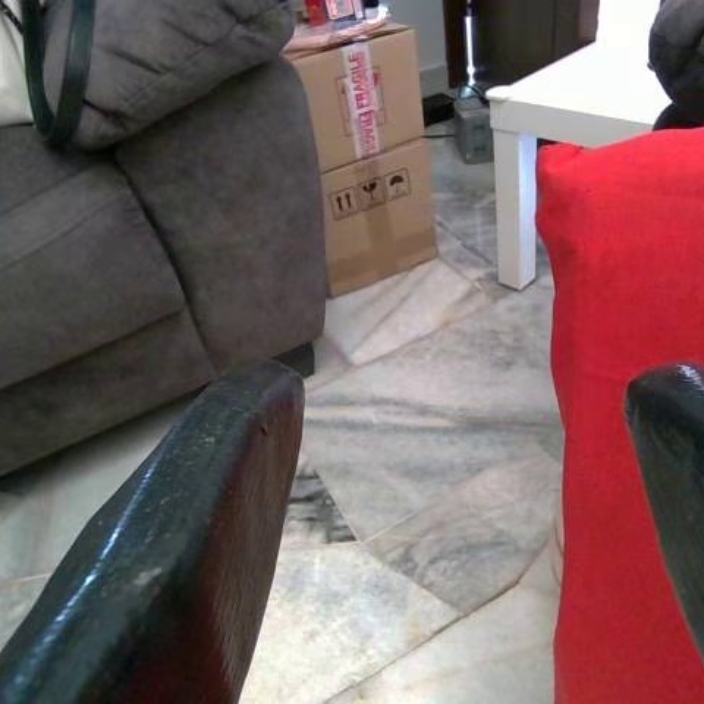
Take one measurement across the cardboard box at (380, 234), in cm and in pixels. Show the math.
Actual size ~ 21.4 cm
Opposite edges: (375, 157), (383, 277)
Apparent size = sqrt((383 - 375)**2 + (277 - 157)**2) = 120 px
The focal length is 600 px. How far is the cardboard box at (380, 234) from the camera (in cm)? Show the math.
Depth = focal length * actual size / apparent size = 600 * 21.4 / 120 = 107.0 cm
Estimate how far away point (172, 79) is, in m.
0.579
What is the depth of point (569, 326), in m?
0.323
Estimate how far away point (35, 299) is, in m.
0.620
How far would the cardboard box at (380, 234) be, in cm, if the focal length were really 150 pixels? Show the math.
Depth = focal length * actual size / apparent size = 150 * 21.4 / 120 = 26.8 cm
